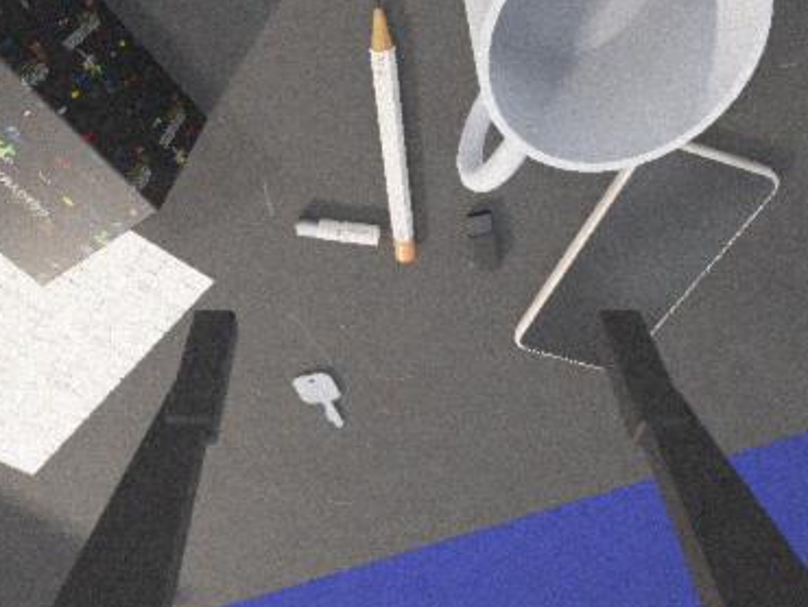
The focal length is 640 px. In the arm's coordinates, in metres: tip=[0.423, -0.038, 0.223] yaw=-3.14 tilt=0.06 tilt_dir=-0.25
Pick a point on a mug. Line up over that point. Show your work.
Mug: pixel (606, 25)
Spot straight below the gripper: (415, 5)
Gap right in the picture: about 0.079 m
Gap up in the picture: about -0.006 m
Picture right, in the arm's axes = (cos(yaw), sin(yaw)) = (cos(-3.14), sin(-3.14)) = (-1.000, -0.002)
Picture up, in the arm's axes = (-sin(yaw), cos(yaw)) = (0.002, -1.000)
Move = gap right * picture right + gap up * picture up = 0.079 * (-1.000, -0.002) + (-0.006) * (0.002, -1.000) = (-0.079, 0.006) m
New position = tip + move = (0.423, -0.038) + (-0.079, 0.006) = (0.344, -0.032) m
Distance to move = sqrt((-0.079)^2 + 0.006^2) = 0.079 m
Lined up already (within 0.02 m)? 0.079 >= 0.02, so no
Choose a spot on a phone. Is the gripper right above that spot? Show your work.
Phone: pixel (645, 245)
Spot straight below the gripper: (415, 5)
Gap right in the picture: about 0.126 m
Gap up in the picture: about -0.117 m
Picture right, in the arm's axes = (cos(yaw), sin(yaw)) = (cos(-3.14), sin(-3.14)) = (-1.000, -0.002)
Picture up, in the arm's axes = (-sin(yaw), cos(yaw)) = (0.002, -1.000)
Move = gap right * picture right + gap up * picture up = 0.126 * (-1.000, -0.002) + (-0.117) * (0.002, -1.000) = (-0.126, 0.117) m
New position = tip + move = (0.423, -0.038) + (-0.126, 0.117) = (0.297, 0.079) m
Distance to move = sqrt((-0.126)^2 + 0.117^2) = 0.172 m
Lined up (within 0.02 m)? 0.172 >= 0.02, so no
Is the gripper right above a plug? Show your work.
Plug: pixel (483, 241)
Spot straight below the gripper: (415, 5)
Gap right in the picture: about 0.042 m
Gap up in the picture: about -0.118 m
Picture right, in the arm's axes = (cos(yaw), sin(yaw)) = (cos(-3.14), sin(-3.14)) = (-1.000, -0.002)
Picture up, in the arm's axes = (-sin(yaw), cos(yaw)) = (0.002, -1.000)
Move = gap right * picture right + gap up * picture up = 0.042 * (-1.000, -0.002) + (-0.118) * (0.002, -1.000) = (-0.042, 0.118) m
New position = tip + move = (0.423, -0.038) + (-0.042, 0.118) = (0.381, 0.080) m
Distance to move = sqrt((-0.042)^2 + 0.118^2) = 0.125 m
Lined up (within 0.02 m)? 0.125 >= 0.02, so no
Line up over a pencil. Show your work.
Pencil: pixel (391, 134)
Spot straight below the gripper: (415, 5)
Gap right in the picture: about -0.009 m
Gap up in the picture: about -0.056 m
Picture right, in the arm's axes = (cos(yaw), sin(yaw)) = (cos(-3.14), sin(-3.14)) = (-1.000, -0.002)
Picture up, in the arm's axes = (-sin(yaw), cos(yaw)) = (0.002, -1.000)
Move = gap right * picture right + gap up * picture up = -0.009 * (-1.000, -0.002) + (-0.056) * (0.002, -1.000) = (0.009, 0.056) m
New position = tip + move = (0.423, -0.038) + (0.009, 0.056) = (0.432, 0.018) m
Distance to move = sqrt(0.009^2 + 0.056^2) = 0.057 m
Lined up already (within 0.02 m)? 0.057 >= 0.02, so no
